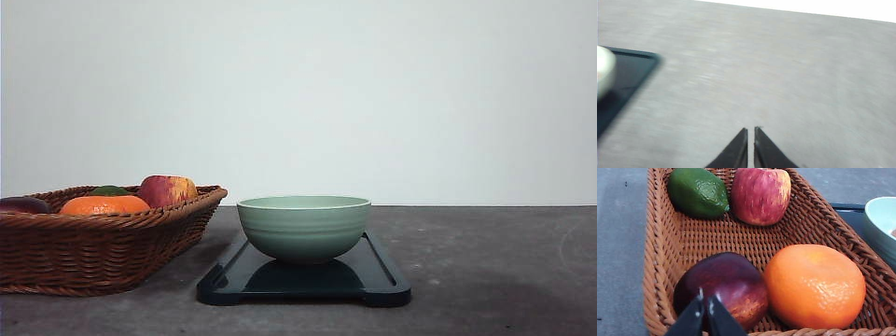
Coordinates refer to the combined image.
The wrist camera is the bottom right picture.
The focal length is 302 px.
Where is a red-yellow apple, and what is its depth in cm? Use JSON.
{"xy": [760, 196], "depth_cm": 33.6}
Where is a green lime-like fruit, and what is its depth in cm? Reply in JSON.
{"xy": [698, 192], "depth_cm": 34.5}
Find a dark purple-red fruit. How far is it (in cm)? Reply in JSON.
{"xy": [724, 287], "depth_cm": 20.0}
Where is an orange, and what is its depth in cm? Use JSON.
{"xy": [814, 286], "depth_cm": 21.5}
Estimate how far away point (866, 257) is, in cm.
26.2
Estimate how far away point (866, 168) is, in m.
0.654
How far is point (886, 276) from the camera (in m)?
0.242
